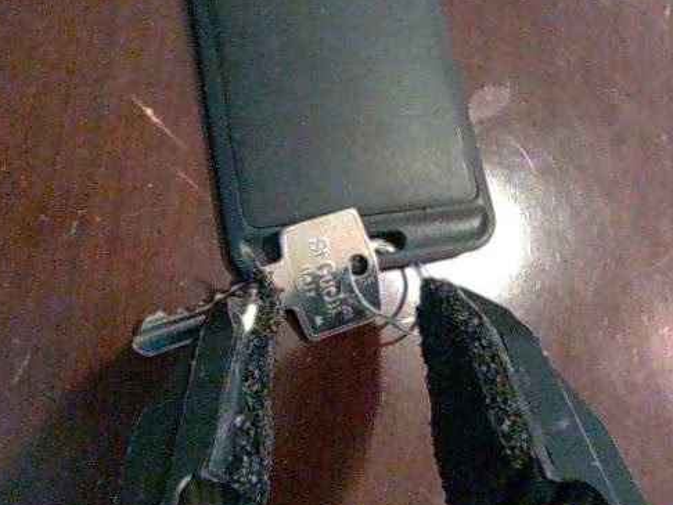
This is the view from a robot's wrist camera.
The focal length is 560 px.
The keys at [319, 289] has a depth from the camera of 0.112 meters.
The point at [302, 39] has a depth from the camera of 0.124 meters.
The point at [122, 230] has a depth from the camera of 0.113 meters.
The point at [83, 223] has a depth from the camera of 0.111 meters.
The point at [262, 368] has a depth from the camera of 0.085 meters.
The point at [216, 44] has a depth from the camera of 0.119 meters.
